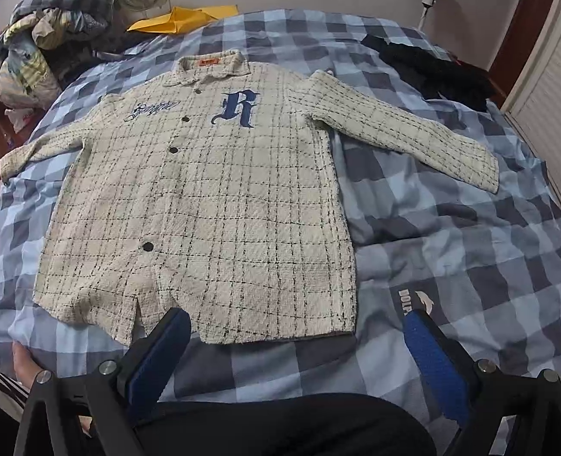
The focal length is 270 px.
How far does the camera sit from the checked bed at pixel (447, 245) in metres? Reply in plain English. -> Close to 0.318 meters.
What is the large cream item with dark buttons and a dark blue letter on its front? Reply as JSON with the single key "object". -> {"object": "shirt"}
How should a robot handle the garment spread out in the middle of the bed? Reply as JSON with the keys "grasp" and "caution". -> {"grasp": "Pinch a fold of the fabric near an edge, such as the hem or a shoulder, and lift slowly.", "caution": "Avoid pulling on the buttons or catching the bedcover underneath."}
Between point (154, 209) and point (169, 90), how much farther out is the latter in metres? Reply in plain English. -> 0.163 meters, approximately.
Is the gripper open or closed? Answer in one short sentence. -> The gripper is open.
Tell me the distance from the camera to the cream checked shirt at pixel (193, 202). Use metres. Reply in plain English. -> Roughly 0.353 meters.
